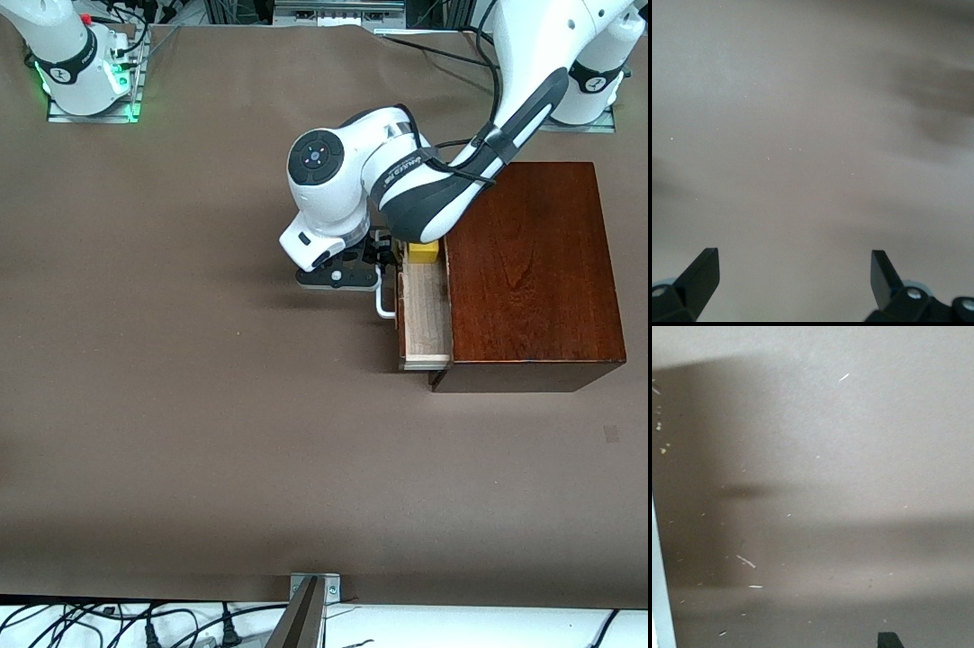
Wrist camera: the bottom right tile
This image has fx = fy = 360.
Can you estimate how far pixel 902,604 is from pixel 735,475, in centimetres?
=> Between pixel 735,475 and pixel 902,604, the distance is 15 cm.
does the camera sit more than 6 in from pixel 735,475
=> Yes.
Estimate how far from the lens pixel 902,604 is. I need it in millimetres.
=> The z-distance from the camera to pixel 902,604 is 255 mm.
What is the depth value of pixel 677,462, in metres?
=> The estimated depth of pixel 677,462 from the camera is 0.27 m.
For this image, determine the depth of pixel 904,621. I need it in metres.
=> Measured from the camera, pixel 904,621 is 0.26 m away.
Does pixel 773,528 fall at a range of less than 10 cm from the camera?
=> No.
